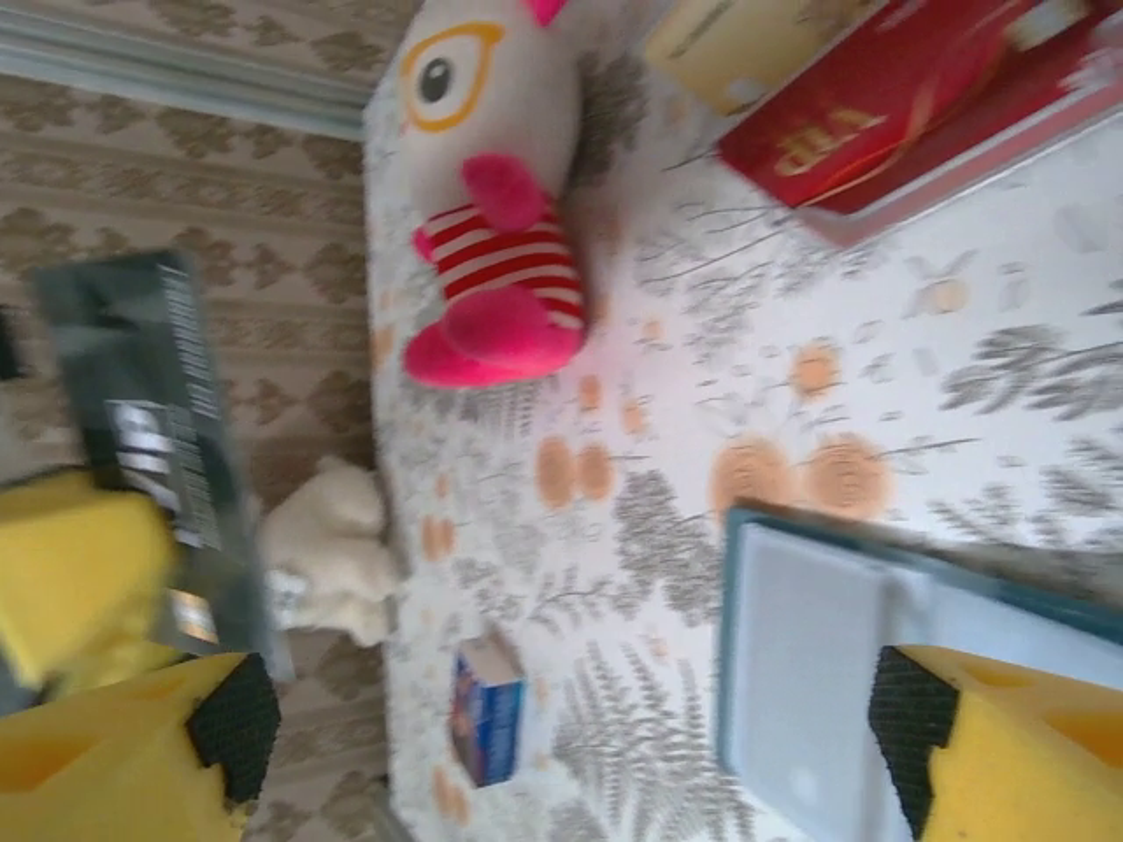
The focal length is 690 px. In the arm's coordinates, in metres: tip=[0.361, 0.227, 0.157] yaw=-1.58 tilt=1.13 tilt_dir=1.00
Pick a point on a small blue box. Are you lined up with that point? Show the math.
Small blue box: pixel (488, 683)
Going straight down, the gripper lands at: (1089, 577)
Offset right in the image ≈ -0.307 m
Offset up in the image ≈ -0.100 m
Image right, in the arm's axes = (cos(yaw), sin(yaw)) = (cos(-1.58), sin(-1.58)) = (-0.009, -1.000)
Image up, in the arm's axes = (-sin(yaw), cos(yaw)) = (1.000, -0.009)
Move = offset right × image right + offset up × image up = -0.307 × (-0.009, -1.000) + (-0.100) × (1.000, -0.009) = (-0.097, 0.308) m
Target = tip + move = (0.361, 0.227) + (-0.097, 0.308) = (0.264, 0.535) m
Distance to move = √((-0.097)² + 0.308²) = 0.323 m
Lined up (within 0.02 m)? 0.323 ≥ 0.02, so no
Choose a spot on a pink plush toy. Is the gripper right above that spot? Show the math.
Pink plush toy: pixel (488, 79)
Going straight down, the gripper lands at: (1089, 577)
Offset right in the image ≈ -0.182 m
Offset up in the image ≈ 0.197 m
Image right, in the arm's axes = (cos(yaw), sin(yaw)) = (cos(-1.58), sin(-1.58)) = (-0.009, -1.000)
Image up, in the arm's axes = (-sin(yaw), cos(yaw)) = (1.000, -0.009)
Move = offset right × image right + offset up × image up = -0.182 × (-0.009, -1.000) + 0.197 × (1.000, -0.009) = (0.199, 0.180) m
Target = tip + move = (0.361, 0.227) + (0.199, 0.180) = (0.560, 0.407) m
Distance to move = √(0.199² + 0.180²) = 0.268 m
Lined up (within 0.02 m)? 0.268 ≥ 0.02, so no
